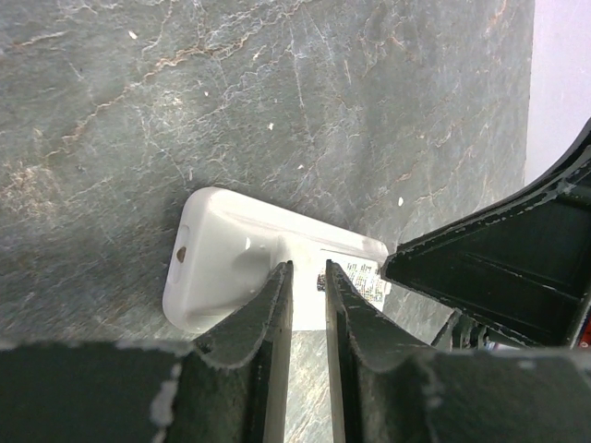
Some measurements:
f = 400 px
Prompt: Which object lies further away from the lens, the spot at x=279, y=306 or the spot at x=209, y=21?
Response: The spot at x=209, y=21.

Prompt: Which object lies further away from the lens, the spot at x=155, y=45 or the spot at x=457, y=43?
Response: The spot at x=457, y=43.

Prompt: Which object lies further away from the lens, the spot at x=445, y=332 or the spot at x=360, y=217?
Response: The spot at x=445, y=332.

Prompt: The spot at x=99, y=234: less than 230 millimetres from camera? Yes or no?
Response: Yes.

Prompt: The spot at x=209, y=21 and the spot at x=457, y=43: distance? A rough figure will do. Don't use digits.
Response: Two hundred sixty-three millimetres.

